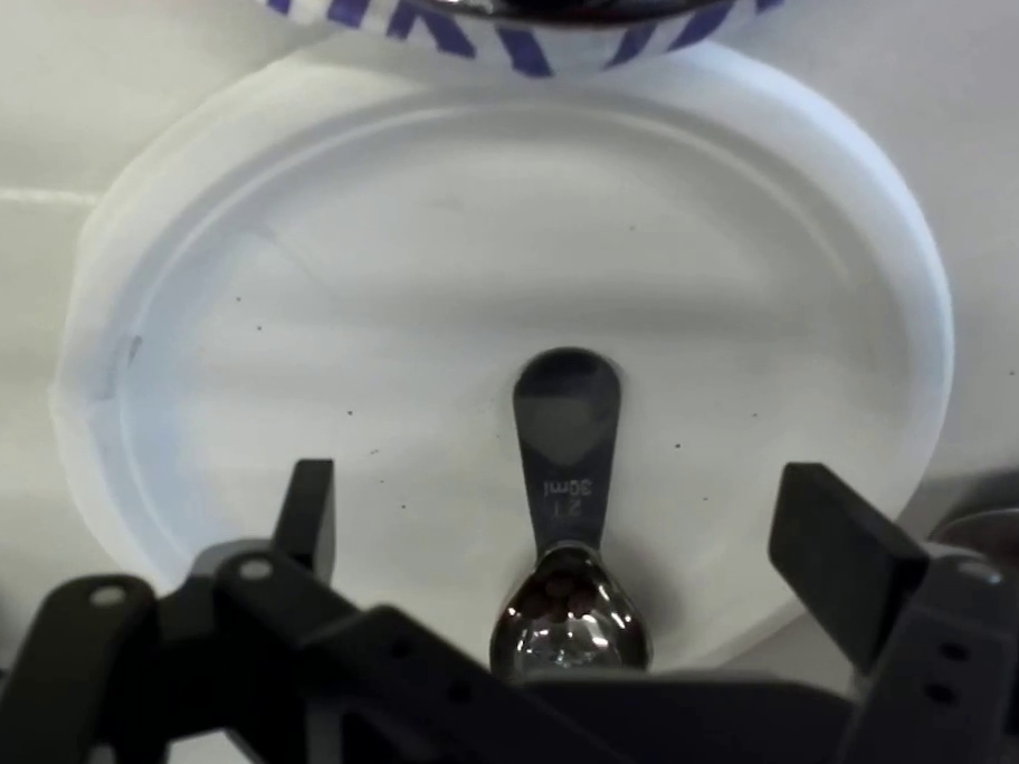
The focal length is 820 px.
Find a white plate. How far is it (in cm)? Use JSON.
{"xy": [399, 221], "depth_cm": 19.6}
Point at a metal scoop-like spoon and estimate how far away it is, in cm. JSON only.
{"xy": [568, 623], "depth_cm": 24.2}
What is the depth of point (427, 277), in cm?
20.4
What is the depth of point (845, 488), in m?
0.142
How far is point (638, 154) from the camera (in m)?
0.183
